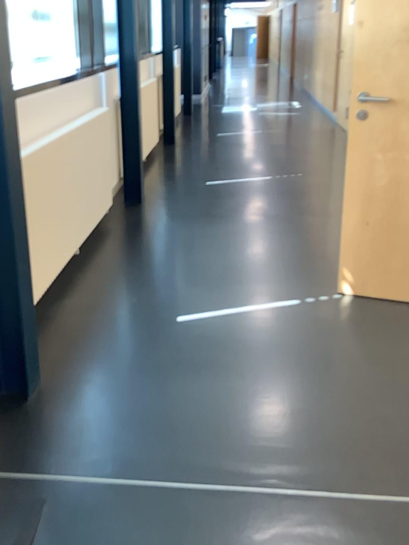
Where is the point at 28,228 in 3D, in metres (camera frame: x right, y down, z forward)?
(-0.84, -0.21, 3.21)

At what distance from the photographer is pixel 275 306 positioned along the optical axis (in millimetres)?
3620

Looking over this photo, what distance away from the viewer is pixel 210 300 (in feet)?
12.2

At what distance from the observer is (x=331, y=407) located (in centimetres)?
266

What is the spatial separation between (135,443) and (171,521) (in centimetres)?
43

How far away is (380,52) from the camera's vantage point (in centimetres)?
328

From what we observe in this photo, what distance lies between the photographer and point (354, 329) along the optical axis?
3346mm

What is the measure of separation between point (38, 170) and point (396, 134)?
1786 mm

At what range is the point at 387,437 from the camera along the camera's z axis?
8.09 ft

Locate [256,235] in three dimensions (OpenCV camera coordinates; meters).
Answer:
(0.35, -0.26, 4.73)

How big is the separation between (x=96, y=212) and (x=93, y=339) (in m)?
1.65

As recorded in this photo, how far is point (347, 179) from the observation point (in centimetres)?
353

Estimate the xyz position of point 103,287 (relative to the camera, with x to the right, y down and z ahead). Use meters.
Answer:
(-0.58, 0.08, 3.89)

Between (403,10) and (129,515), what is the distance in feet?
8.23

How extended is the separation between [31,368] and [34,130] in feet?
4.58

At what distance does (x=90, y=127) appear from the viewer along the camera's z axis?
15.0ft

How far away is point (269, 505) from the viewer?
2123 mm

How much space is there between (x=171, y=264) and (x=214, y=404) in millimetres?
1657
